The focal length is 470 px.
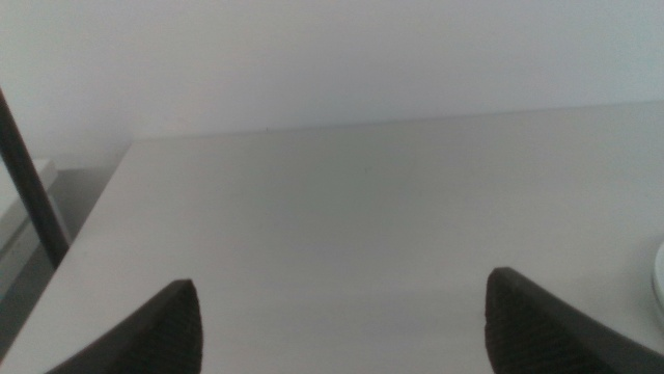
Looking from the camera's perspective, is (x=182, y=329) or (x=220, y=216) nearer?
(x=182, y=329)

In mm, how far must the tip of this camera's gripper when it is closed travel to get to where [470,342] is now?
223

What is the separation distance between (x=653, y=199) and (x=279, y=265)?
0.357 meters

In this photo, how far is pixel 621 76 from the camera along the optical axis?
0.624m

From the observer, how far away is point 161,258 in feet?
1.337

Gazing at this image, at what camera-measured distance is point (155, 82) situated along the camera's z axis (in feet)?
1.901

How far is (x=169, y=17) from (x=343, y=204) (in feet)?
0.990

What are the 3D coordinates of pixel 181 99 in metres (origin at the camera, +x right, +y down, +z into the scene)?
(-0.189, -0.110, 0.592)

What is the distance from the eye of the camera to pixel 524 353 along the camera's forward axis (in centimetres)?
9.9

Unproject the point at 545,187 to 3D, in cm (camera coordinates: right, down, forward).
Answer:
(21.6, 0.1, 47.7)

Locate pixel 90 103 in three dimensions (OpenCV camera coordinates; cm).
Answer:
(-29.8, -10.3, 58.6)

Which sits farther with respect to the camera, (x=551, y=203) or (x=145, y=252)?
(x=551, y=203)

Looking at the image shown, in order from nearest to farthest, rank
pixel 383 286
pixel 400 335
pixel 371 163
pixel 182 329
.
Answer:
1. pixel 182 329
2. pixel 400 335
3. pixel 383 286
4. pixel 371 163

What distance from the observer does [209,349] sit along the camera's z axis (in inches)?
12.52

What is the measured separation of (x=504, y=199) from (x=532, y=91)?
23.7 centimetres

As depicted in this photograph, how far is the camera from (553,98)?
632 millimetres

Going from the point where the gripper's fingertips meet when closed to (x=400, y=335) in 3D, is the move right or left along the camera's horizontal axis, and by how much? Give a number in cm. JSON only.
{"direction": "right", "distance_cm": 4.4}

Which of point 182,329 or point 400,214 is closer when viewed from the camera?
point 182,329

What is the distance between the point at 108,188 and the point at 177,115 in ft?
0.444

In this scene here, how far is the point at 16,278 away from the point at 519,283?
52.0cm

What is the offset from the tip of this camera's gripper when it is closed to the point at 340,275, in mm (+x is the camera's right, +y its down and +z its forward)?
(4, 40, 255)

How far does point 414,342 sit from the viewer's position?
1.034 ft

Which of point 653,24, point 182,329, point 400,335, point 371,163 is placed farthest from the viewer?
point 653,24

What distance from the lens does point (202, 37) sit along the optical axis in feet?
1.828

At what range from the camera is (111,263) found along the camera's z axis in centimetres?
40.6

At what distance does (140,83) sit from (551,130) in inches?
20.05

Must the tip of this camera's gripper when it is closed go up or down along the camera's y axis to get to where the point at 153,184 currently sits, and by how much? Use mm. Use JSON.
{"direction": "up", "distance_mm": 34}
